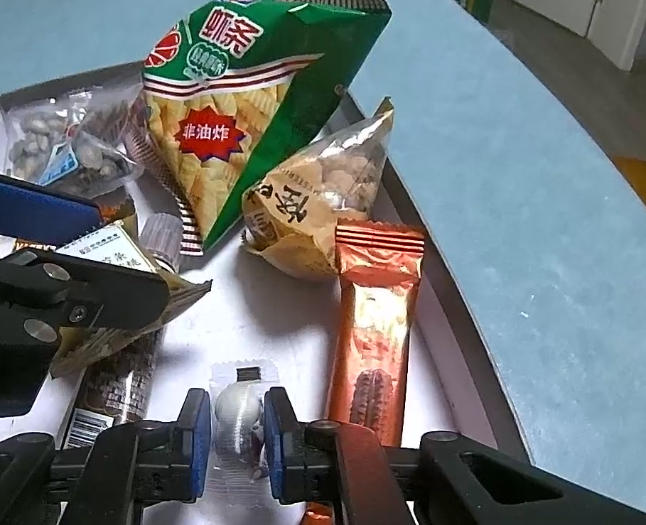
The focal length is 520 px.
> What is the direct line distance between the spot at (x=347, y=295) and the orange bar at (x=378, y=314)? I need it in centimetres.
1.3 cm
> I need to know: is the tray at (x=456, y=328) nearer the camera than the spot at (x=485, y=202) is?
yes
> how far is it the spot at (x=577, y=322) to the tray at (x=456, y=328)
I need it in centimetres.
Best guess: 8.5 cm.
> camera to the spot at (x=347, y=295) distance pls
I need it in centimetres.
Around 19.0 cm.
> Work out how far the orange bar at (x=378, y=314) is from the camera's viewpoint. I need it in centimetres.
18.5 cm.
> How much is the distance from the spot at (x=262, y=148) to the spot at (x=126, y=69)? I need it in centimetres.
It's about 13.0 cm.
